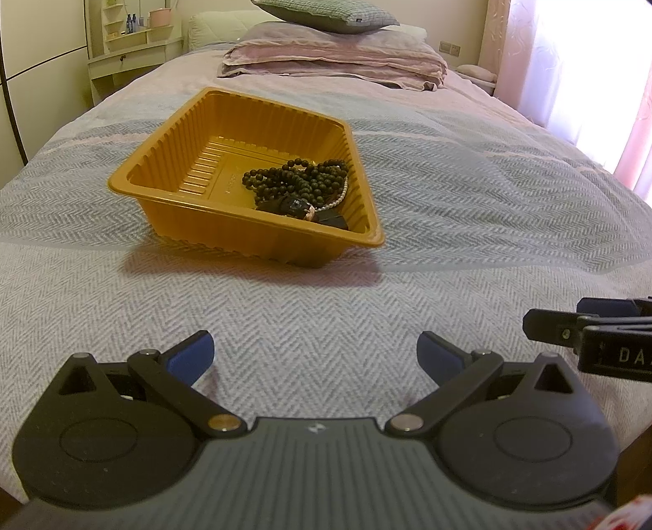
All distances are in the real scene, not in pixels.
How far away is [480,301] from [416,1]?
2.27 m

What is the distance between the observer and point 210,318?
177mm

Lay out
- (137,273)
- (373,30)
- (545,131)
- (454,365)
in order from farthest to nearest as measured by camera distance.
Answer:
(373,30) → (545,131) → (137,273) → (454,365)

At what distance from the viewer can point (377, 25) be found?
855mm

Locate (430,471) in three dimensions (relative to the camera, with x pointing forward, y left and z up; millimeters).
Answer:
(46, -20, -39)

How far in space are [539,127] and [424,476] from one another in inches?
43.50

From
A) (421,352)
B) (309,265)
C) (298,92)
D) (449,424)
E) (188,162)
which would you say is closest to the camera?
(449,424)

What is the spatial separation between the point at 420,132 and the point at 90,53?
2.26 metres

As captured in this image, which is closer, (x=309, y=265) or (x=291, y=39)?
(x=309, y=265)

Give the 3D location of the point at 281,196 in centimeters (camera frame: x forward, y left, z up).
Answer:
(29.0, 4.3, 6.5)

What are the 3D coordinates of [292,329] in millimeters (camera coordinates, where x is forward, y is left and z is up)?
(183, 20, -39)

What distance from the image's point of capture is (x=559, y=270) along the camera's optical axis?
0.863 feet

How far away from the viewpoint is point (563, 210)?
1.245ft

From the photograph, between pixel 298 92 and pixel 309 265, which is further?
pixel 298 92

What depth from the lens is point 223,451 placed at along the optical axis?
0.05 m

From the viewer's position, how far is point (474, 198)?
37.8cm

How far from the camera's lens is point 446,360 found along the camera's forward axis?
4.20 inches

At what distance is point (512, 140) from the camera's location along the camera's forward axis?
0.58 metres

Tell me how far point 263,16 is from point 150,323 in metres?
1.95

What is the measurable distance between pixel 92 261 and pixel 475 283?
0.33 meters

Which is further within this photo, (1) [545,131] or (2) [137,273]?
(1) [545,131]

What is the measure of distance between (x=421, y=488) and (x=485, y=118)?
0.87 meters

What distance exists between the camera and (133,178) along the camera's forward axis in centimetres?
19.1
